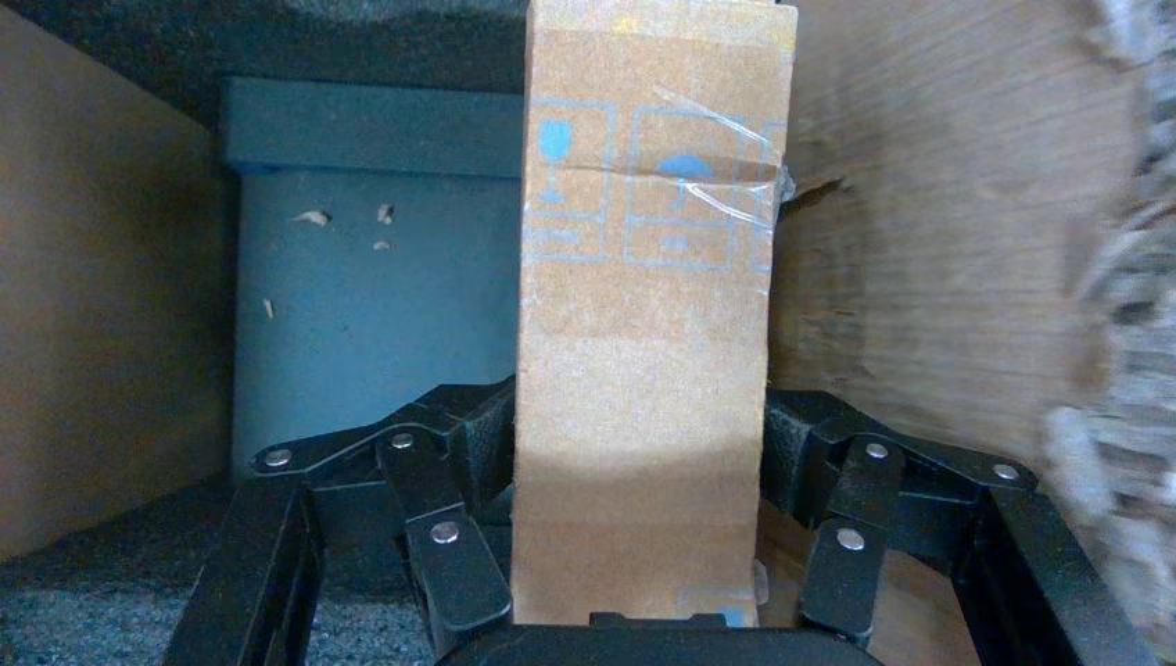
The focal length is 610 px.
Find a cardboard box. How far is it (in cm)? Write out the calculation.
Pixel: (644, 318)
Endpoints: (520, 306), (768, 317)
Size in the image = √((768 - 520)² + (317 - 306)²) = 248 px
Physical size ≈ 5.0 cm
Depth = focal length × physical size / size in the image = 610 × 5.0 / 248 = 12.3 cm
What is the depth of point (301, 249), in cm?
31.3
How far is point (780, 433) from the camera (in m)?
0.13
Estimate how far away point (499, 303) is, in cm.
32.1
